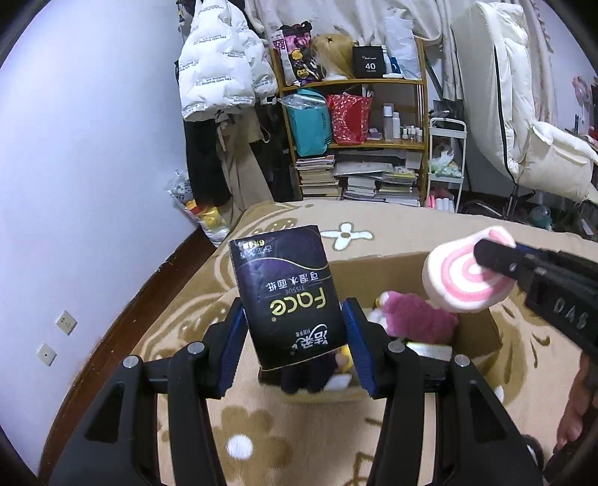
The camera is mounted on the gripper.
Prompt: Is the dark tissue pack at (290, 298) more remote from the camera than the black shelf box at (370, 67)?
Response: no

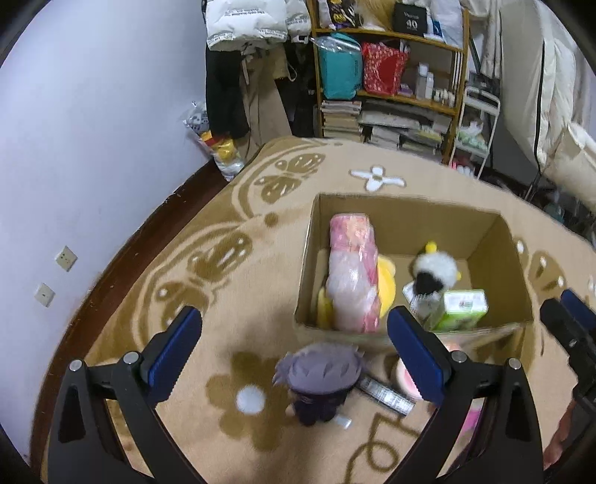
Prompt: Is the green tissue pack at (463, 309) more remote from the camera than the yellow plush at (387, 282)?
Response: no

